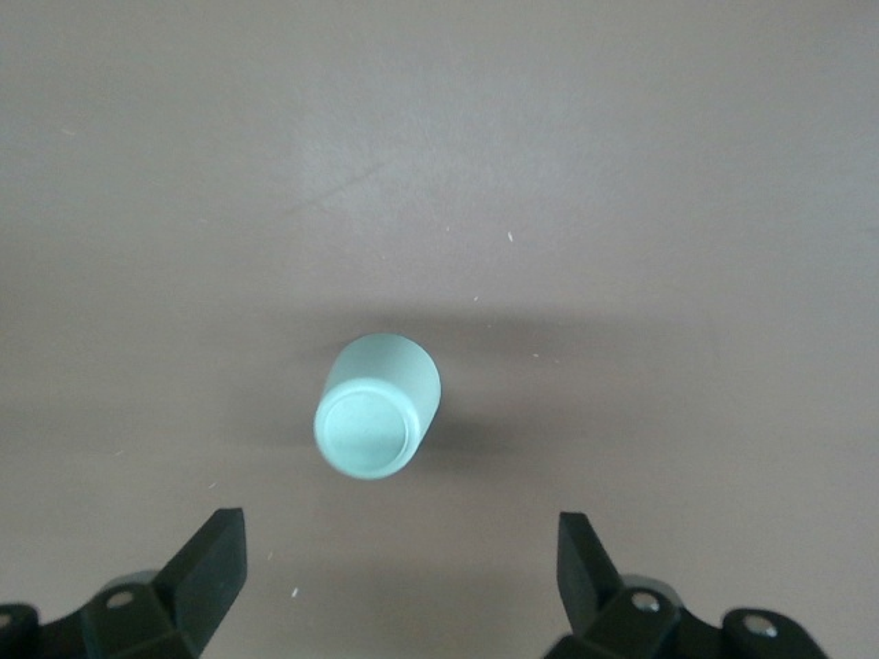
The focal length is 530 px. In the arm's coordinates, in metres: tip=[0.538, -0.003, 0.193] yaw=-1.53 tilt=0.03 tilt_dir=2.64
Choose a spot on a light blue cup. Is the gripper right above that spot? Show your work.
Light blue cup: pixel (379, 401)
Where the gripper would land: (425, 400)
Gap right in the image ≈ -0.023 m
Gap up in the image ≈ 0.008 m
Image right, in the arm's axes = (cos(yaw), sin(yaw)) = (cos(-1.53), sin(-1.53)) = (0.041, -0.999)
Image up, in the arm's axes = (-sin(yaw), cos(yaw)) = (0.999, 0.041)
Move = gap right × image right + gap up × image up = -0.023 × (0.041, -0.999) + 0.008 × (0.999, 0.041) = (0.007, 0.023) m
Goal = tip + move = (0.538, -0.003) + (0.007, 0.023) = (0.545, 0.020) m
Distance to move = √(0.007² + 0.023²) = 0.024 m
Lined up (within 0.02 m)? 0.024 ≥ 0.02, so no
